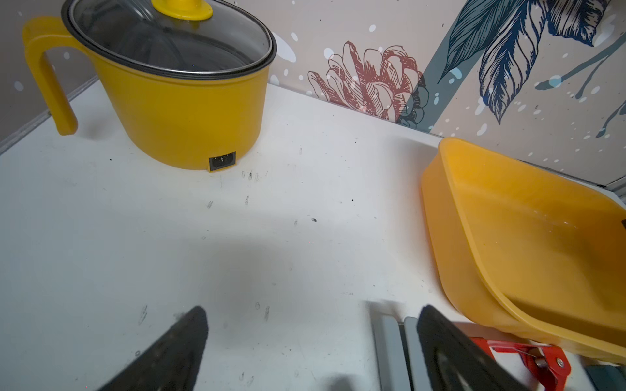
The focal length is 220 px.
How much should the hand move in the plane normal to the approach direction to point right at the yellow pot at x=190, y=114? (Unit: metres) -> Aligning the claw with the yellow pot at x=190, y=114 in the end effector's frame takes 0.110 meters to the left and 0.056 meters up.
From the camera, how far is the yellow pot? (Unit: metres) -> From the lens, the yellow pot is about 0.200 meters away.
